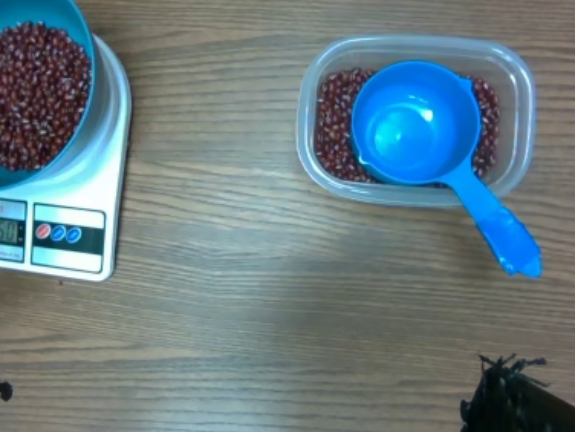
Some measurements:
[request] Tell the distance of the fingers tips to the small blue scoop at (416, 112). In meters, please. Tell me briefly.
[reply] Looks like 0.347 metres.
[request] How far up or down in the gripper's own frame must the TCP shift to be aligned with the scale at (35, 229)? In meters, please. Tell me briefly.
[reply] It's 0.124 metres down in the gripper's frame.
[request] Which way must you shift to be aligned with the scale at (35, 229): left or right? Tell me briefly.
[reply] Should be left.
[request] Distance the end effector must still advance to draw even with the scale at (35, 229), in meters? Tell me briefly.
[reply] I'd say 0.317 metres.
